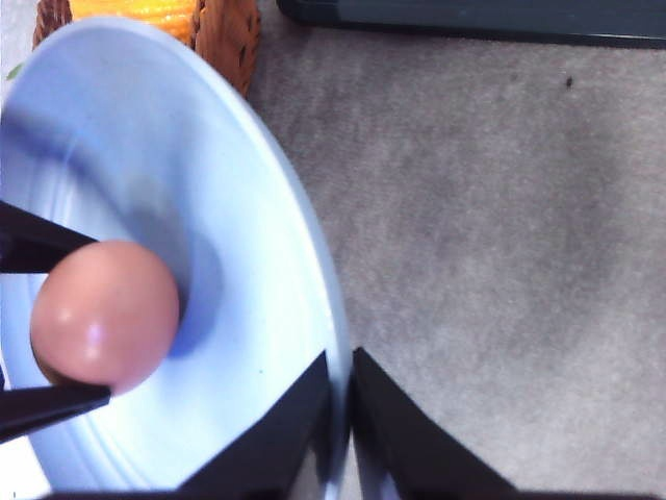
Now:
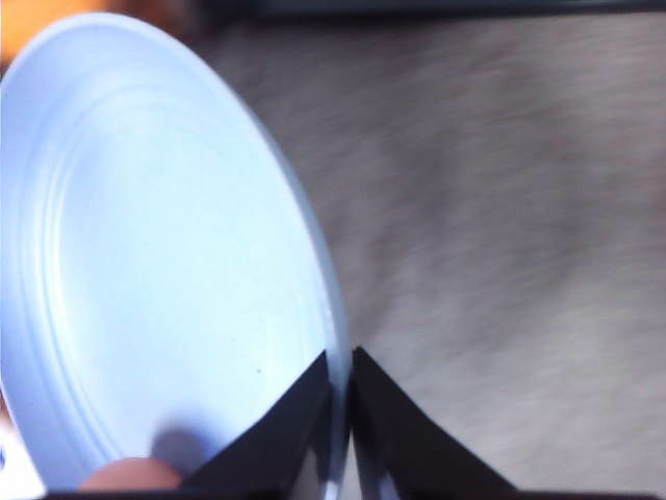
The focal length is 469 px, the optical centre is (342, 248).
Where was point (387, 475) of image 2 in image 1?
on the gripper
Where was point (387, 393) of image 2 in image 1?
on the gripper
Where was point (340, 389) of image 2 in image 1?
on the gripper
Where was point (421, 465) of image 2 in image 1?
on the gripper
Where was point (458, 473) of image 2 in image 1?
on the gripper
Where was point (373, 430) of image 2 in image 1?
on the gripper
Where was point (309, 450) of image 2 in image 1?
on the gripper
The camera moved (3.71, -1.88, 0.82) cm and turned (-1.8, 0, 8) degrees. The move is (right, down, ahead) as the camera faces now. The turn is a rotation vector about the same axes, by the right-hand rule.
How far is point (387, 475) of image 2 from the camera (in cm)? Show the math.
In image 1: it moves with the camera, so can't triangulate
Depth by eye ≈ 7.1 cm
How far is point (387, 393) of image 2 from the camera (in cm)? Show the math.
In image 1: it moves with the camera, so can't triangulate
Depth by eye ≈ 9.6 cm
